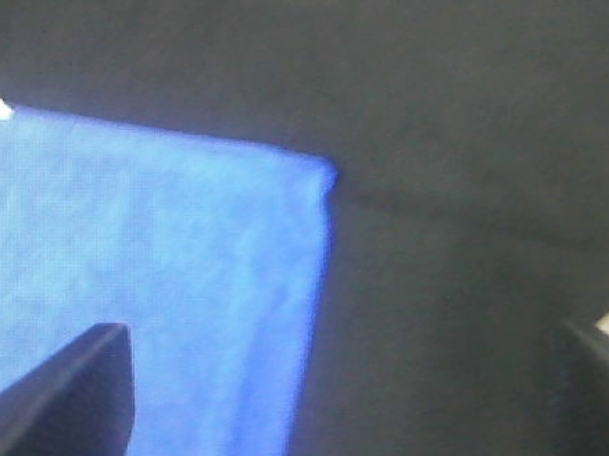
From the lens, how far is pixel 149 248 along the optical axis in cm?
47.5

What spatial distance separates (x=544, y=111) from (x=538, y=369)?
0.561 feet

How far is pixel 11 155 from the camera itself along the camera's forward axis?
19.59 inches

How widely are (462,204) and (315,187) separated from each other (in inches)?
3.99

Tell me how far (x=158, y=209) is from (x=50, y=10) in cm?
16.8

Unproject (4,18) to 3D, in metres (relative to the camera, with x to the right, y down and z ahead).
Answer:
(-0.215, -0.151, 0.508)

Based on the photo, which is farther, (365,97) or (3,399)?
(365,97)

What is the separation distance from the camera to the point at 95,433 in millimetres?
106

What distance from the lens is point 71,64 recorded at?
501 millimetres

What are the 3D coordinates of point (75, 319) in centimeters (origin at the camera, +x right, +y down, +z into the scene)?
(-14.8, 5.9, 46.6)

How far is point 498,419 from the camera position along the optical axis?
0.434 metres

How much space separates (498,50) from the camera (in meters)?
0.467

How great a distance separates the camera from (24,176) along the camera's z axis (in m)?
0.493

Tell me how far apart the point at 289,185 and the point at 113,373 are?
1.219ft

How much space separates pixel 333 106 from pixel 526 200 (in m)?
0.148

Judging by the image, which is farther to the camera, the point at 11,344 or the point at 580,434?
the point at 11,344

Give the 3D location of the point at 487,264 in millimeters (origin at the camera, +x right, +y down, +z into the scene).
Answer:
(122, 24, 459)

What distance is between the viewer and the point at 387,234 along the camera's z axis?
0.468 m

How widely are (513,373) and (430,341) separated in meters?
0.055

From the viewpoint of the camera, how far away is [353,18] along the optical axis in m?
0.481
